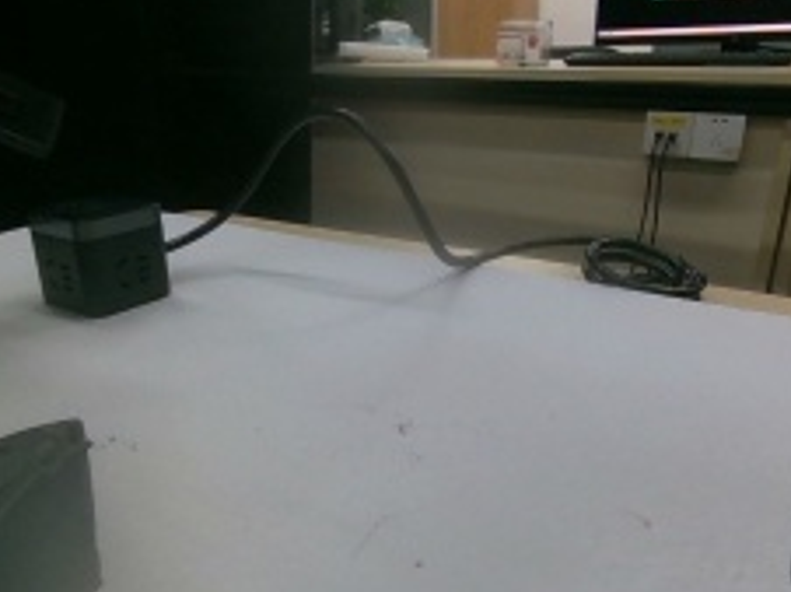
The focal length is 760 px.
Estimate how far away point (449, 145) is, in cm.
165.9
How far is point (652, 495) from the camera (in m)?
0.264
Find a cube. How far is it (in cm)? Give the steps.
Pixel: (99, 253)
Edge pixels: (39, 267), (163, 247)
Size in the image = √((163 - 39)² + (267 - 247)²) = 126 px
Real size ≈ 7.2 cm
Depth = focal length · real size / size in the image = 760 · 7.2 / 126 = 43.4 cm
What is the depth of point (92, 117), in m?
1.211
